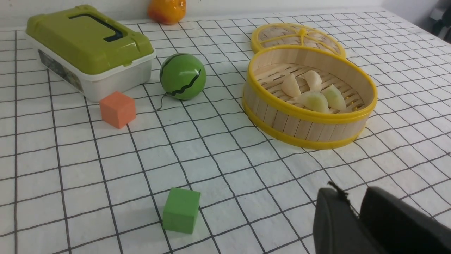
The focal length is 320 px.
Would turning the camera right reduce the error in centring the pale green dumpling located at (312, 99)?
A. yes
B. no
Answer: A.
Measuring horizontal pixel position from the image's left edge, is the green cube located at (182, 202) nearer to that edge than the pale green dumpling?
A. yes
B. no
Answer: A.
